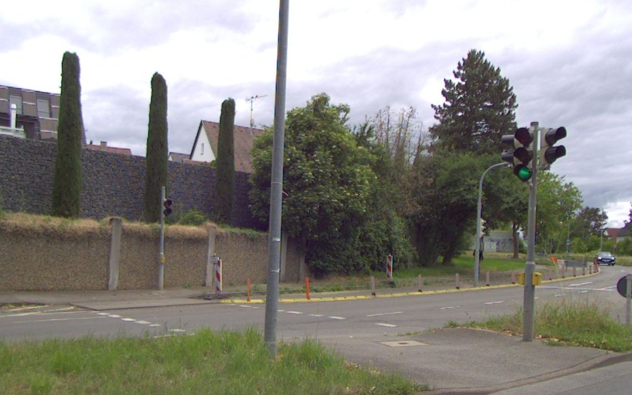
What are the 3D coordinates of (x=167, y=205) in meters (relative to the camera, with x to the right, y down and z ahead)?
(-6.26, 0.29, 23.10)

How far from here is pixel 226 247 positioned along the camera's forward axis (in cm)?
2164

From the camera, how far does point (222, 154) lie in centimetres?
2365

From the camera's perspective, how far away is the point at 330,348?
23.5 feet

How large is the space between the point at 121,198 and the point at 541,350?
17414mm

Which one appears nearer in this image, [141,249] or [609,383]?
[609,383]

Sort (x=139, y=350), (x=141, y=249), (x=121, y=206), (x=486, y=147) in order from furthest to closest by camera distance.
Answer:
(x=486, y=147) > (x=121, y=206) > (x=141, y=249) > (x=139, y=350)

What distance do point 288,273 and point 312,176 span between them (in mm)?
4262

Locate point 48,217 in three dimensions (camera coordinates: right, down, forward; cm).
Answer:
(-830, 55, 1656)

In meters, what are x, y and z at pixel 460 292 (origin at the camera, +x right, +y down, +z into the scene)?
(5.12, 3.31, 20.47)

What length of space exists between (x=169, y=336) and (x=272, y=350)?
1.71 meters

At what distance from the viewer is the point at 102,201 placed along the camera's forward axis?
2111 cm

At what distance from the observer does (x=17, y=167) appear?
18.9m

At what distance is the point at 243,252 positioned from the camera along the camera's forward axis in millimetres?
22407

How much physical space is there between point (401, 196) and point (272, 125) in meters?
28.0

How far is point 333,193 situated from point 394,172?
11.5m

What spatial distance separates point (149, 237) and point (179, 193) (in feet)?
16.2

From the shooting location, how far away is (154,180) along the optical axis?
69.9ft

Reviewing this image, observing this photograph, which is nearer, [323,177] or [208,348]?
[208,348]

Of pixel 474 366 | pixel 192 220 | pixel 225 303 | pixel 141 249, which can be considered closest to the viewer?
pixel 474 366

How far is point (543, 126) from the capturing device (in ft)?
31.8

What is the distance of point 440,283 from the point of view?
26.3 meters

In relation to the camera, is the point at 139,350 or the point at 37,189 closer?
the point at 139,350
